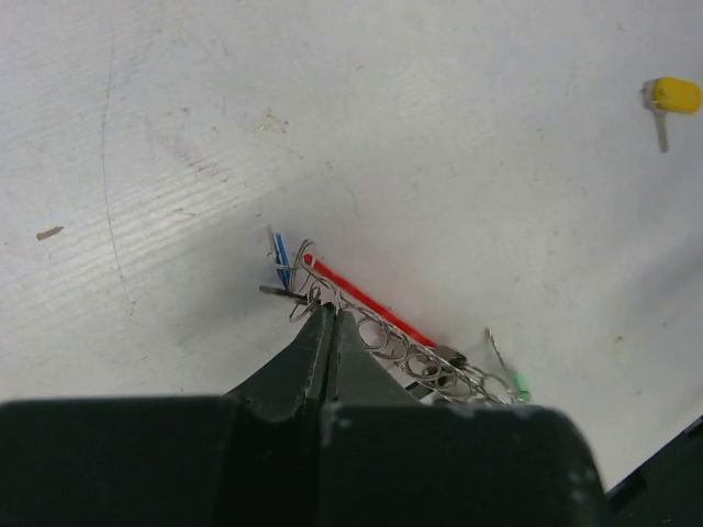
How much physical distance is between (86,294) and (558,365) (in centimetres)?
30.3

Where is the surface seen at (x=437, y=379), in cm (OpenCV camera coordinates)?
(5.7, 7.1, 27.8)

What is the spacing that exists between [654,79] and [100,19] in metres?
0.359

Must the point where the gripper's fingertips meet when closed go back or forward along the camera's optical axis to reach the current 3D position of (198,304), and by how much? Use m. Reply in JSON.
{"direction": "forward", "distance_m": 0.083}

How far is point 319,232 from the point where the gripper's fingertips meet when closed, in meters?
0.107

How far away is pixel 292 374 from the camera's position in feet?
0.290

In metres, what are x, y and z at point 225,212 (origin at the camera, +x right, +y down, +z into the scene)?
(-0.067, -0.030, 0.233)

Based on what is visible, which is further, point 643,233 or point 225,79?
point 643,233

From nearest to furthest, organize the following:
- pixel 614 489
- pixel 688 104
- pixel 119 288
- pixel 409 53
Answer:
pixel 119 288 → pixel 409 53 → pixel 688 104 → pixel 614 489

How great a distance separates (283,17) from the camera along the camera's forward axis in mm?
233

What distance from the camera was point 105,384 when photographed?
22.3 cm

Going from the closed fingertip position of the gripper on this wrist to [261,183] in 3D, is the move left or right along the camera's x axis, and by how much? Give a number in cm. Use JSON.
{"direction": "left", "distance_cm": 4.3}

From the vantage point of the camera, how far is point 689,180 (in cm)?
32.9

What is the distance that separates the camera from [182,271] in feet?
0.751

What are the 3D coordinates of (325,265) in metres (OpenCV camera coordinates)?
(-0.014, -0.002, 0.251)

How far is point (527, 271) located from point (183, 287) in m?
0.219

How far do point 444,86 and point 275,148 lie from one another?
0.368 ft

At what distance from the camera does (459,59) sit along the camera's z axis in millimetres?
265

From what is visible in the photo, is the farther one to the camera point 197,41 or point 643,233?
point 643,233

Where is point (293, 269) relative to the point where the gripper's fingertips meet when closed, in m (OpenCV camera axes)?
(-0.026, -0.016, 0.096)

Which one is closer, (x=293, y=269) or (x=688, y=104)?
(x=293, y=269)

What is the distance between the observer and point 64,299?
0.701 feet

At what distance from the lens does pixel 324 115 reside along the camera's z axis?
244mm

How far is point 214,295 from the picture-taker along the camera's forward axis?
0.770 feet

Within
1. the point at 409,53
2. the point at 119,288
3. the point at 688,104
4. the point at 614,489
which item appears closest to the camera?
the point at 119,288

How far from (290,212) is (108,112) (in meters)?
0.103

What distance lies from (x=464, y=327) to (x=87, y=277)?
0.220m
